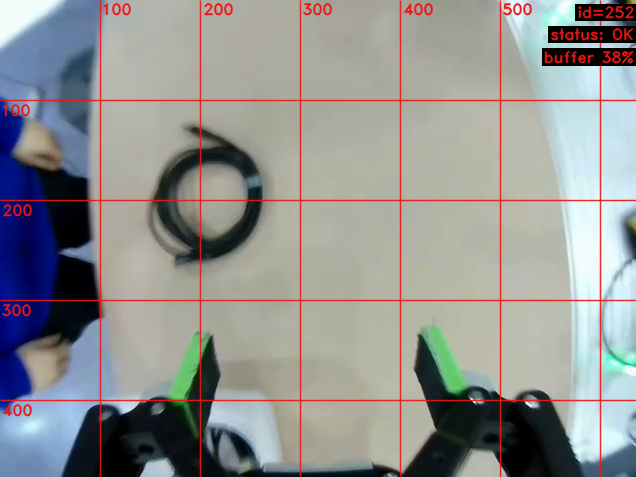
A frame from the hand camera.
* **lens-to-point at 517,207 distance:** 37.1 cm
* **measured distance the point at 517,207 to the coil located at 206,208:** 36.2 cm
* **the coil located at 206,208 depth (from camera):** 40.7 cm
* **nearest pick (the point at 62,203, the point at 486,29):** the point at 486,29
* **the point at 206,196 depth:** 40.7 cm
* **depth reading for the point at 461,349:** 37.5 cm
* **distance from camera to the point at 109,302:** 41.8 cm
